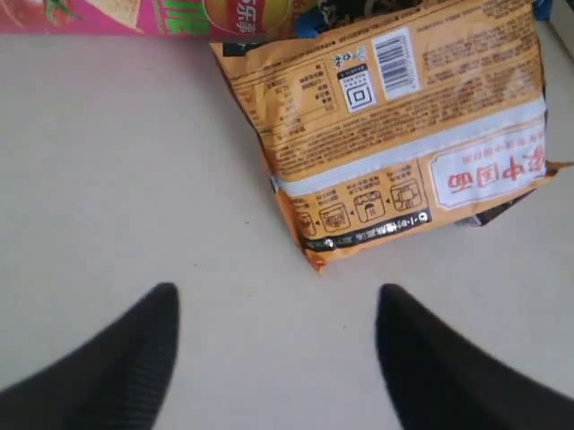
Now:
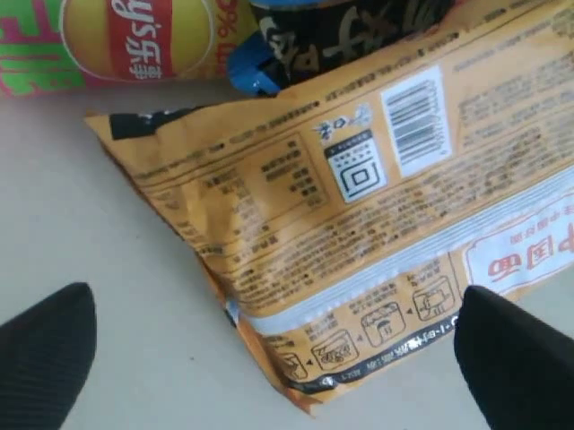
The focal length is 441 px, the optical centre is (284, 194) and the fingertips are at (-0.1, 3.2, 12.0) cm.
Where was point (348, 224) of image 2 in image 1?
[350, 127]
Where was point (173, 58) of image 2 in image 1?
[263, 19]
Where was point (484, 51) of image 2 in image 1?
[436, 21]
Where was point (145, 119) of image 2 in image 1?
[241, 47]
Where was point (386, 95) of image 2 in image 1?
[374, 42]
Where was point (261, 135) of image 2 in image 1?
[301, 59]
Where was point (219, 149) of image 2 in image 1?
[277, 65]
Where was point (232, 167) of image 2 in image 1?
[283, 76]
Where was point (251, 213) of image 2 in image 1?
[291, 108]
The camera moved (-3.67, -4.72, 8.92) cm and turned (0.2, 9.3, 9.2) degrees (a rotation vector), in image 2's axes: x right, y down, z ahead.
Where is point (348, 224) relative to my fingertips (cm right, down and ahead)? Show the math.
Same point in image 1: (350, 127)
Lens distortion: small
Corrected for the turn = (350, 127) rotated by (-0.2, -9.3, -9.2) degrees = (267, 125)
Parallax in y = 125 - 224 = -99 px
Pixels from centre = 125 - 194 = -69 px
Depth = (focal length × move down - pixels from centre × move ahead) / parallax = (441 × (-4.72) - (-69) × 8.92) / (-99) = (-2081.52 - (-615.48)) / (-99) = -1466.04 / (-99) = 14.8 cm
Right of the camera = (x - centre x) × depth / focal length = (348 - 284) × 14.8 / 441 = 2.1 cm
Down from the camera = (y - centre y) × depth / focal length = (224 - 194) × 14.8 / 441 = 1.0 cm
Offset = (right, down, depth) - fingertips = (2.1, 1.0, 14.8) - (-0.1, 3.2, 12.0) = (2.2, -2.2, 2.8) cm
Is that point where the fingertips would close? no
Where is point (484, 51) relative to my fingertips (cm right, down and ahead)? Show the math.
Same point in image 1: (436, 21)
Lens distortion: small
Corrected for the turn = (436, 21) rotated by (-0.2, -9.3, -9.2) degrees = (332, 13)
Parallax in x = 332 - 484 = -152 px
Pixels from centre = 332 - 284 = 48 px
Depth = (focal length × move right - pixels from centre × move ahead) / parallax = (441 × (-3.67) - 48 × 8.92) / (-152) = (-1618.47 - 428.16) / (-152) = -2046.63 / (-152) = 13.5 cm
Right of the camera = (x - centre x) × depth / focal length = (484 - 284) × 13.5 / 441 = 6.1 cm
Down from the camera = (y - centre y) × depth / focal length = (51 - 194) × 13.5 / 441 = -4.4 cm
Offset = (right, down, depth) - fingertips = (6.1, -4.4, 13.5) - (-0.1, 3.2, 12.0) = (6.2, -7.6, 1.5) cm
Is that point where the fingertips would close? no
